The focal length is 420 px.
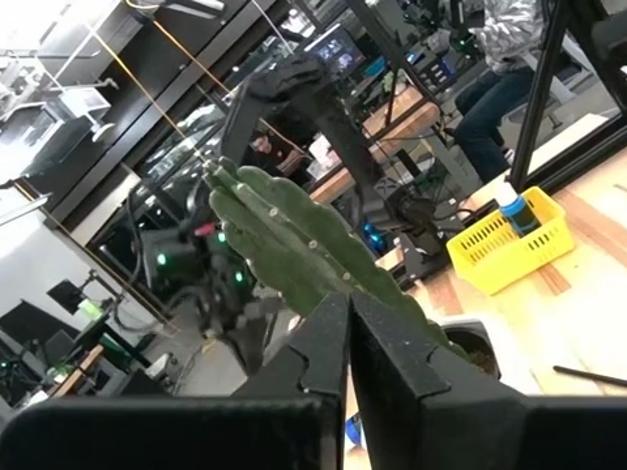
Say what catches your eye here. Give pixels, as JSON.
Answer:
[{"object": "yellow basket", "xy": [516, 242]}]

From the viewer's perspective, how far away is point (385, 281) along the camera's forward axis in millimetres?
305

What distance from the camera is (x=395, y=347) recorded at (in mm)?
73

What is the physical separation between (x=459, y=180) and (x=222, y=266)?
170.8 cm

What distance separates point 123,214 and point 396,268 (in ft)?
14.67

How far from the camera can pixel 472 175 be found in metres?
2.08

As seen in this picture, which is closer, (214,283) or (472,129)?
(214,283)

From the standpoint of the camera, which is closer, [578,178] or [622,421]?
[622,421]

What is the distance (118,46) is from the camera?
167.19 inches

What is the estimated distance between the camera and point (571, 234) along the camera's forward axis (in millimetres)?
571

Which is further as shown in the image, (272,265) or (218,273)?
(218,273)

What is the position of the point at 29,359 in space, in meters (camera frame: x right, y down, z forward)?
(-2.234, 0.981, 3.272)

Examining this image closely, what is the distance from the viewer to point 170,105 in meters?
4.38

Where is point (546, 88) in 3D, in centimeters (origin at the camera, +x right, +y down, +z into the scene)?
(33.5, -21.2, 60.7)

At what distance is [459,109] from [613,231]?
6.321 feet

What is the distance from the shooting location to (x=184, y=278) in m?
0.55

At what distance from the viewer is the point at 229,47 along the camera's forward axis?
4.21 metres

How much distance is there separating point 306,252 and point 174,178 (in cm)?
459.0
